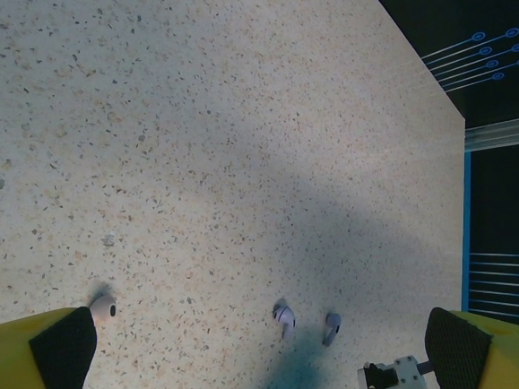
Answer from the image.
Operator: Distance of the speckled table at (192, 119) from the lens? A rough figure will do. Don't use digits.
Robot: twenty-six centimetres
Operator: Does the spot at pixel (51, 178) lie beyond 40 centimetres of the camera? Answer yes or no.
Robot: no
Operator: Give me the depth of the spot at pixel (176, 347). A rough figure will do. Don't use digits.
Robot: twenty-four centimetres
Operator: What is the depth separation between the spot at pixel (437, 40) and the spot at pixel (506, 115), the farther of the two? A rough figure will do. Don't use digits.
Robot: fourteen centimetres
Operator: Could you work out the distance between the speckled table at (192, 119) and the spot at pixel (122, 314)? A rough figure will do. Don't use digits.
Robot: fifteen centimetres
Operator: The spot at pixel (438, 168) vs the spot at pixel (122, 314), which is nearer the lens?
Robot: the spot at pixel (122, 314)
